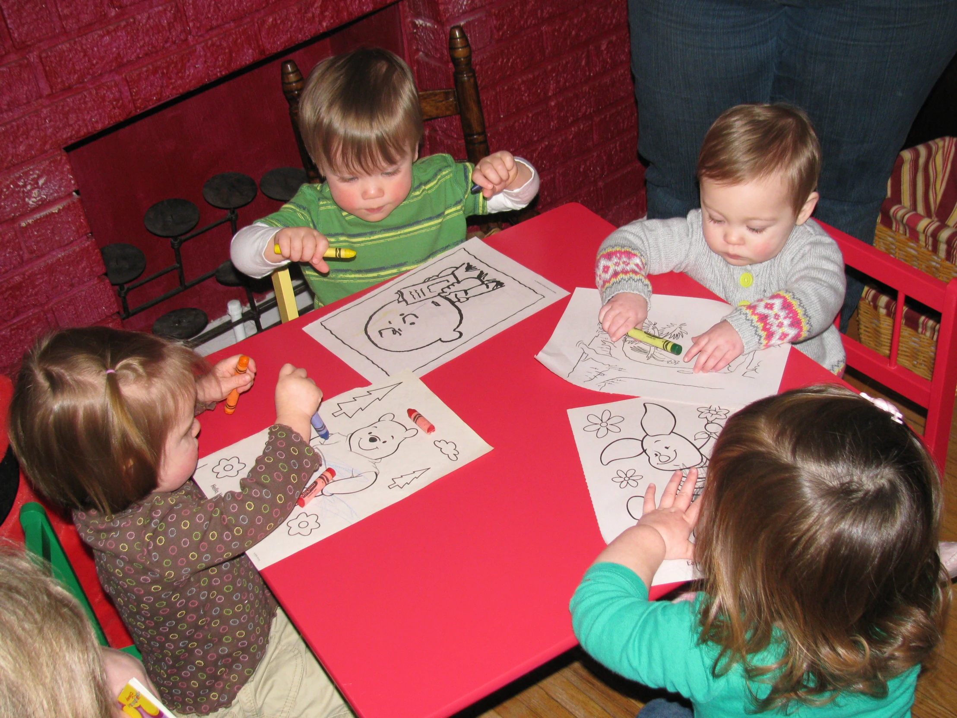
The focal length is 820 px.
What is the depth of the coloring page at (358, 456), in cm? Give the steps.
Opposite edges: (247, 555), (480, 436)
True span ≈ 32.3 cm
Span in pixels = √((480 − 247)² + (555 − 436)²) = 262 px
Depth = focal length × true span ÷ span in pixels = 820 × 32.3 ÷ 262 = 101.1 cm
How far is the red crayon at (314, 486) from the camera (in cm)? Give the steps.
Opposite edges: (297, 505), (334, 469)
True span ≈ 6.1 cm
Span in pixels = √((334 − 297)² + (505 − 469)²) = 52 px
Depth = focal length × true span ÷ span in pixels = 820 × 6.1 ÷ 52 = 96.2 cm
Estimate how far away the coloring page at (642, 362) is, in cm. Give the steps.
Opposite edges: (553, 330), (785, 364)
True span ≈ 31.9 cm
Span in pixels = √((785 − 553)² + (364 − 330)²) = 234 px
Depth = focal length × true span ÷ span in pixels = 820 × 31.9 ÷ 234 = 111.8 cm
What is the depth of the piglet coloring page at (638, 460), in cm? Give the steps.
Opposite edges: (654, 400), (654, 585)
True span ≈ 22.4 cm
Span in pixels = 585 − 400 = 185 px
Depth = focal length × true span ÷ span in pixels = 820 × 22.4 ÷ 185 = 99.3 cm
